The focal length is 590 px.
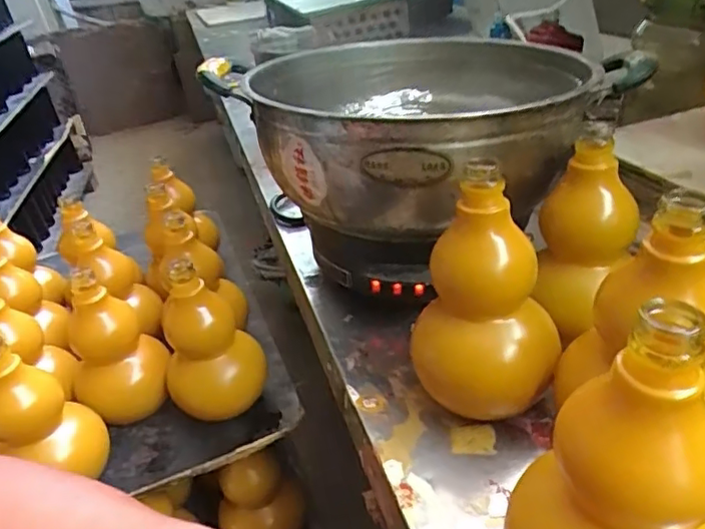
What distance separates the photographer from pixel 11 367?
498 mm

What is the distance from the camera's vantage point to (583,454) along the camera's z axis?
0.257m

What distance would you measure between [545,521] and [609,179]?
0.245m

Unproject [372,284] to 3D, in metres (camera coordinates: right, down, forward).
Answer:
(0.017, 0.017, 0.521)

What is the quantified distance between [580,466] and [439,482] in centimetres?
14.3

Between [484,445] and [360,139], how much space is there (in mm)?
231

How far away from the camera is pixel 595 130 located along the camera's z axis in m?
0.429

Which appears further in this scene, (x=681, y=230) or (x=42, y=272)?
(x=42, y=272)

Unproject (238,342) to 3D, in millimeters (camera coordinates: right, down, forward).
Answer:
(-119, 81, 616)

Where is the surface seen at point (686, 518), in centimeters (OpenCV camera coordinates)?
(13.5, 10.3, 23.8)

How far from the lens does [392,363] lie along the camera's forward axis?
48.5 centimetres

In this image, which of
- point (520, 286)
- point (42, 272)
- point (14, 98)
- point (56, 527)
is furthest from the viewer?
point (14, 98)

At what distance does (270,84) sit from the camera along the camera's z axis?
0.657m

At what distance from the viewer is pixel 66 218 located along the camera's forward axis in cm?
72.4

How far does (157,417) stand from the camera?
24.75 inches

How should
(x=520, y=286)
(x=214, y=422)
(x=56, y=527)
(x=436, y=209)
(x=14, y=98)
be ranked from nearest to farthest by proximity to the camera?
(x=56, y=527) → (x=520, y=286) → (x=436, y=209) → (x=214, y=422) → (x=14, y=98)

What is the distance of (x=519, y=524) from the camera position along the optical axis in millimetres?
299

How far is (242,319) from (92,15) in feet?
6.234

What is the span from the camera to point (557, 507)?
28.3 cm

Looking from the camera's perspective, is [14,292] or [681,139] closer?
[681,139]

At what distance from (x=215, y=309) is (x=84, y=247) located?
0.635 ft

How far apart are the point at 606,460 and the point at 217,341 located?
0.414m

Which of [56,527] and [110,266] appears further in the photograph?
[110,266]
